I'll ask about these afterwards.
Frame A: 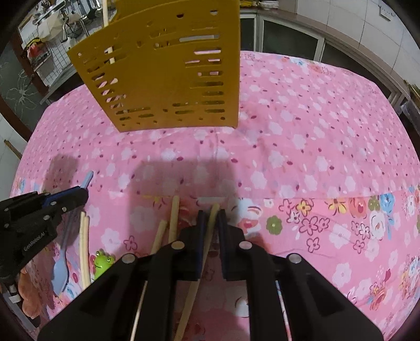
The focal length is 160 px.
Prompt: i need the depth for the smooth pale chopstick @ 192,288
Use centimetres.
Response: 10.0

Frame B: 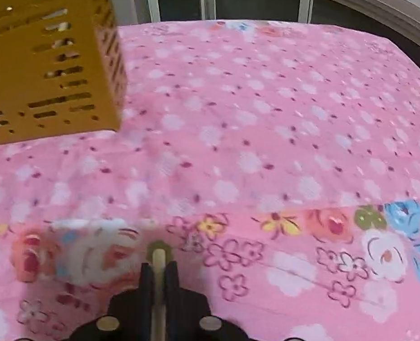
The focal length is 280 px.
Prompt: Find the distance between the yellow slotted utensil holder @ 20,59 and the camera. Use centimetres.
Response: 13.7

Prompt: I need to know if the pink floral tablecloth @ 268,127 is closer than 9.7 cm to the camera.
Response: no

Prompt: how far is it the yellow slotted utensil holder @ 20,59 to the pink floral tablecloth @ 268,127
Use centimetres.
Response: 17.5

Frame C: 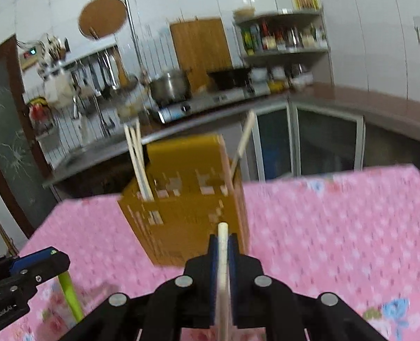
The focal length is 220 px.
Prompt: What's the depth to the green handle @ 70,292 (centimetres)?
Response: 14.0

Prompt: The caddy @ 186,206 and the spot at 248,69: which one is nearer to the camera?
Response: caddy @ 186,206

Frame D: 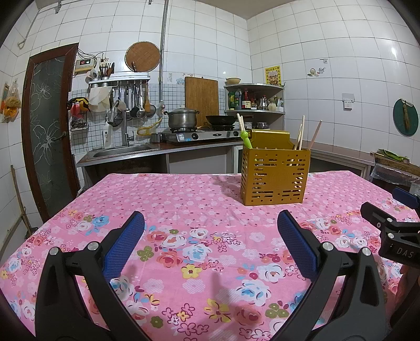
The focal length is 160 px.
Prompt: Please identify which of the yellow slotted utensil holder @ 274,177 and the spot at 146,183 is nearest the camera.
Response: yellow slotted utensil holder @ 274,177

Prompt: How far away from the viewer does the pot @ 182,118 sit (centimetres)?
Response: 124.9

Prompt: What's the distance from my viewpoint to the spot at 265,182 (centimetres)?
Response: 33.5

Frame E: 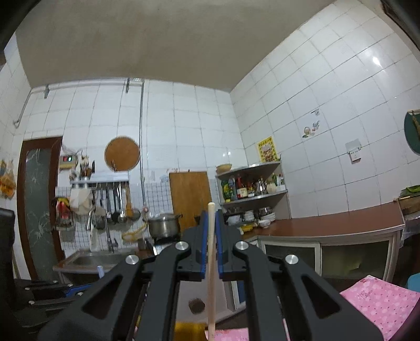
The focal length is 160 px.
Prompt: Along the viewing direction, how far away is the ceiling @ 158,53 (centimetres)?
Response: 137.2

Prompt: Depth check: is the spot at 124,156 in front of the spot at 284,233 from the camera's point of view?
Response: no

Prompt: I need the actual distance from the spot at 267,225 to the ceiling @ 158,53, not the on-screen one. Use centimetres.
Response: 217.2

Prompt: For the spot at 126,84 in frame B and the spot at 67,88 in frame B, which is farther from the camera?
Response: spot at 126,84 in frame B

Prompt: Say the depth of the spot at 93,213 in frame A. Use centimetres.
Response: 13.4

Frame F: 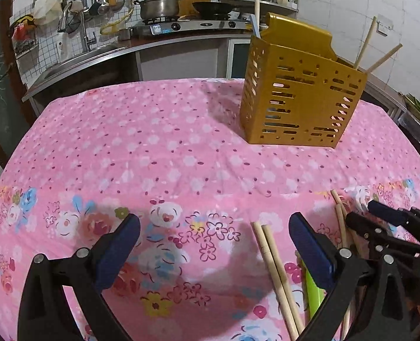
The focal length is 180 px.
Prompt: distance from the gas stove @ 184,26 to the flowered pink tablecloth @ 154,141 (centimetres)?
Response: 94.0

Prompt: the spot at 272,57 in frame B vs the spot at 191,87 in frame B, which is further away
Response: spot at 272,57 in frame B

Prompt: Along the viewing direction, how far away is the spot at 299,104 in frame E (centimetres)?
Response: 135.3

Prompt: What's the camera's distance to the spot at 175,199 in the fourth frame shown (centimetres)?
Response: 37.3

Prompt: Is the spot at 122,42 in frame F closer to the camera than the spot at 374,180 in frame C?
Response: no

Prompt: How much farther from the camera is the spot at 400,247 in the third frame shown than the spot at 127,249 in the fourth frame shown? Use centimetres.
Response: 13.3

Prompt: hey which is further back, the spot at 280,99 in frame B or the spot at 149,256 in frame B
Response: spot at 280,99 in frame B

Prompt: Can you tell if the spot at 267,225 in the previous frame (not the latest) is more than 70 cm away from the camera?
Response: yes

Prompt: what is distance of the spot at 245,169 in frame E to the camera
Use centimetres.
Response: 165.3

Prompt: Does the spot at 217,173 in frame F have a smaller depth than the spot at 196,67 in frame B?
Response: yes

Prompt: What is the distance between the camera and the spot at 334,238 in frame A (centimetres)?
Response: 10.3

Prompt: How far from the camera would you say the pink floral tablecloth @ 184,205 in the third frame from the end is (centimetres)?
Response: 34.8

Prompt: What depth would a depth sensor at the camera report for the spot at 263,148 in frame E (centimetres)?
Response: 187.3

